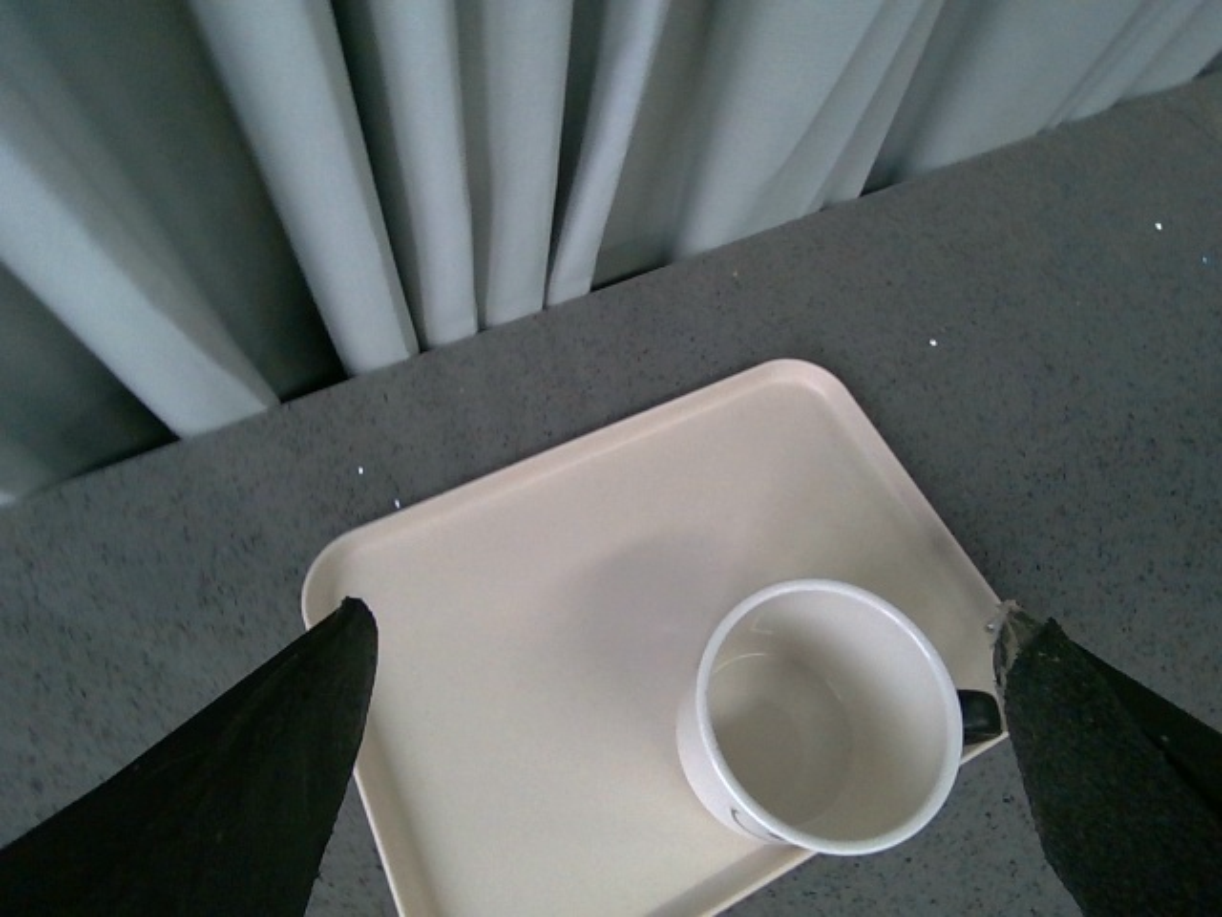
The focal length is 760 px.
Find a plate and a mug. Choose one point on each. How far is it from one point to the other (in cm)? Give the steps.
Plate: pixel (575, 575), depth ≈ 37.6 cm
Mug: pixel (821, 717), depth ≈ 34.7 cm
Difference in the image plane ≈ 12.9 cm
Depth difference = 37.6 - 34.7 = 2.9 cm
Distance = √(difference in the image plane² + depth difference²) = √(12.9² + 2.9²) = 13.2 cm
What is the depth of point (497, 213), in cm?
37.6
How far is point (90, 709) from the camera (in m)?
0.33
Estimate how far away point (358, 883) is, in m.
0.30
